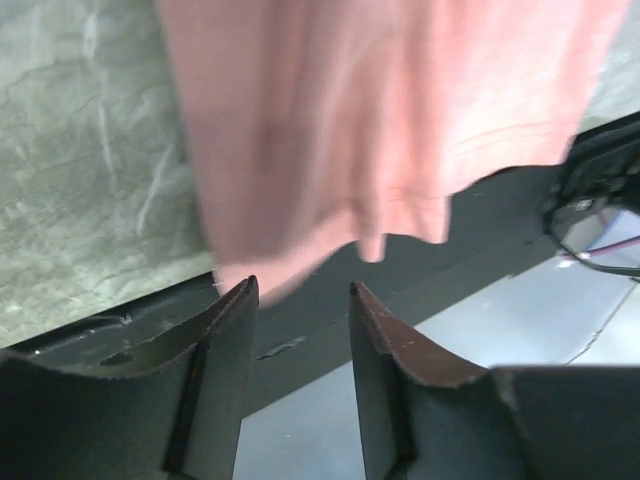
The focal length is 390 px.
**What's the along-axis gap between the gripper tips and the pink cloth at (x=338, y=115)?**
Looks like 58 mm.

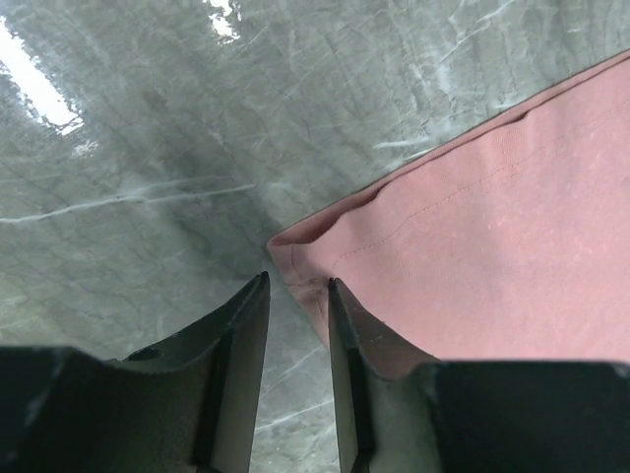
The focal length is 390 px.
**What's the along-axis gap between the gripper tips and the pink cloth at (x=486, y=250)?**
Looks like 40 mm.

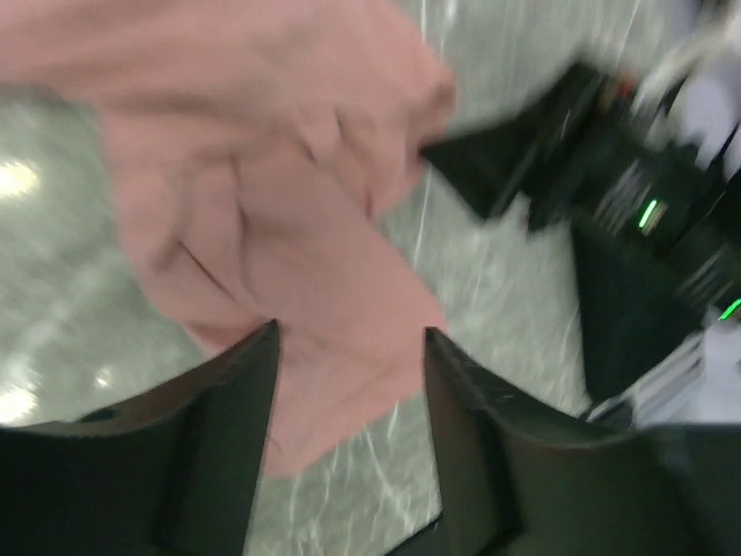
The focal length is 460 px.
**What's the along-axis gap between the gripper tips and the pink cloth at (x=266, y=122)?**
Looks like 175 mm.

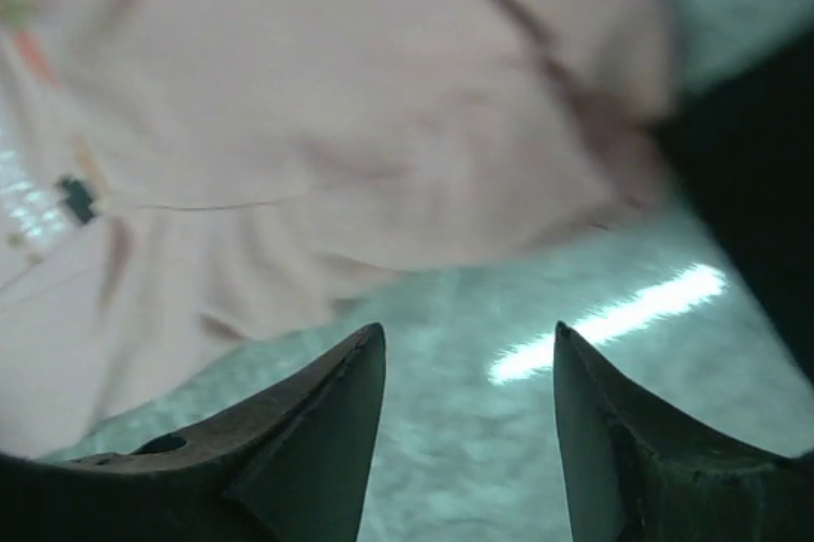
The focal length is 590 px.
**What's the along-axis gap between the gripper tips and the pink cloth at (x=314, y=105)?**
Looks like 105 mm.

